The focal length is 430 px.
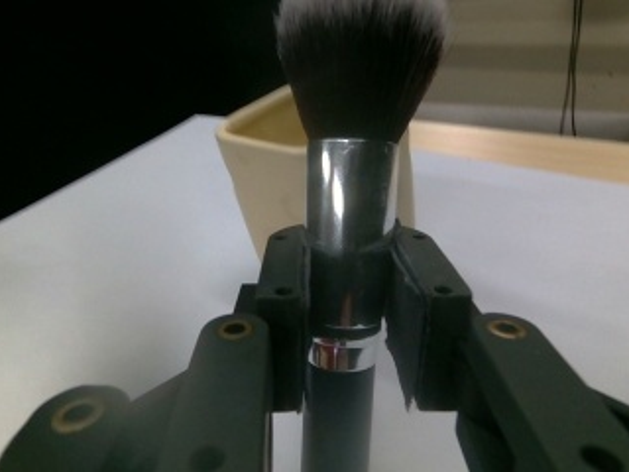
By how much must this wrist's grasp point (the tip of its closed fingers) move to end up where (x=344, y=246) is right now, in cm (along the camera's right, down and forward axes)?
(-0.2, -0.4, -3.5)

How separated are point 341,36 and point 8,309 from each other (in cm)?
35.3

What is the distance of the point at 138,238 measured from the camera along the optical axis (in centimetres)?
36.2

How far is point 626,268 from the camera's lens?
0.766 feet

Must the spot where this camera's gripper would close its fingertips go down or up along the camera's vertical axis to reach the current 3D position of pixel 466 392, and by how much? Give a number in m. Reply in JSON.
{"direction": "down", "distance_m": 0.020}

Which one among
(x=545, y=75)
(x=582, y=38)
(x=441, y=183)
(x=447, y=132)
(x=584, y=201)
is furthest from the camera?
(x=545, y=75)

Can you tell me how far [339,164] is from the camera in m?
0.075

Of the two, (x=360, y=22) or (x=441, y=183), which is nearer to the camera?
(x=360, y=22)

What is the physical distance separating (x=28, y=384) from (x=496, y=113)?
149.1cm

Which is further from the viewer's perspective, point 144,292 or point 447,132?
point 447,132

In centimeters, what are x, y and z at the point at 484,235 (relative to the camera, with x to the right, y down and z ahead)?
(11.1, -0.1, 27.9)

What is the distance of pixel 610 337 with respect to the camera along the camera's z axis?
0.203 meters

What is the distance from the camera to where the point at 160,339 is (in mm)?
263

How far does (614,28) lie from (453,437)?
4.389 feet

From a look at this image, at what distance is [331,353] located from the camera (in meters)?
0.081

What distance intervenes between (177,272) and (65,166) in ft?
3.360

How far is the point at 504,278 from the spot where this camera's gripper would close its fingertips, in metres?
0.169

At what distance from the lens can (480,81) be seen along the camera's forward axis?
139.4cm

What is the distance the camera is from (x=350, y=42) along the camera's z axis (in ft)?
0.231

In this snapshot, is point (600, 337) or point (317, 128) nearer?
point (317, 128)

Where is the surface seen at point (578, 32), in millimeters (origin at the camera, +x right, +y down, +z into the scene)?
(721, -556, 1163)

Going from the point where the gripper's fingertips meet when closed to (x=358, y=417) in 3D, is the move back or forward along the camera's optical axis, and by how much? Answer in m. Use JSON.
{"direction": "back", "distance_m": 0.029}

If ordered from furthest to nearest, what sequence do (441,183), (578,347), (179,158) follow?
(179,158)
(441,183)
(578,347)

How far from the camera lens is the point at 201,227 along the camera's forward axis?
1.171ft

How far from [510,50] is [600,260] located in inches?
49.98

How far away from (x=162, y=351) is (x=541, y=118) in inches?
56.19

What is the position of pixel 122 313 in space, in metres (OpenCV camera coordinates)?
(-0.131, 0.053, 0.289)
